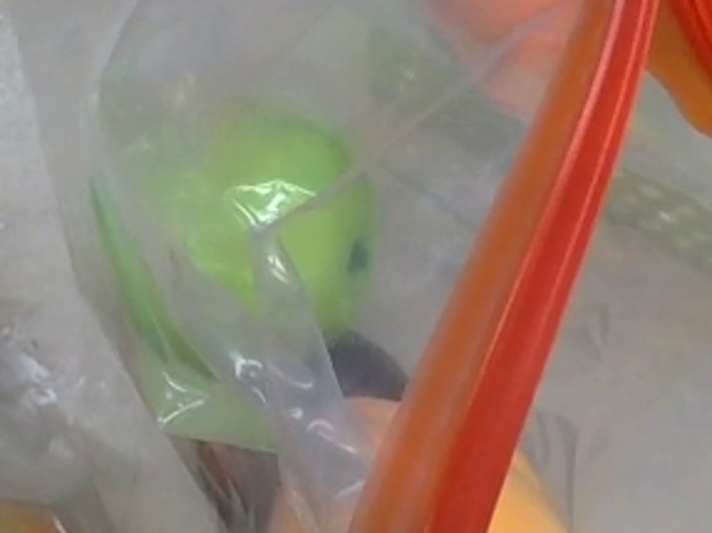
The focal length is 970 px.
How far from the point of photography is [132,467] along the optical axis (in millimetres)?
346

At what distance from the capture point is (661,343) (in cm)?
37.5

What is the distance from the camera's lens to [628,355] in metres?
0.373

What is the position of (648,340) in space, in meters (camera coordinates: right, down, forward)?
(0.117, 0.029, 0.375)

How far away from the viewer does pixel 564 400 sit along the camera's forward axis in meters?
0.367

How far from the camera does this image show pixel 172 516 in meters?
0.344

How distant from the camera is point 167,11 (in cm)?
35.8

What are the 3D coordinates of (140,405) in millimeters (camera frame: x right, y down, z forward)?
(-76, 50, 349)

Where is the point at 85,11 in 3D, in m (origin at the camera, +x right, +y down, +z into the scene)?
(-0.094, -0.089, 0.365)

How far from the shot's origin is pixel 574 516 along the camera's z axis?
361 mm

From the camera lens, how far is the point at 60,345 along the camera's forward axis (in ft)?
1.147

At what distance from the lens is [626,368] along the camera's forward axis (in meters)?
0.372
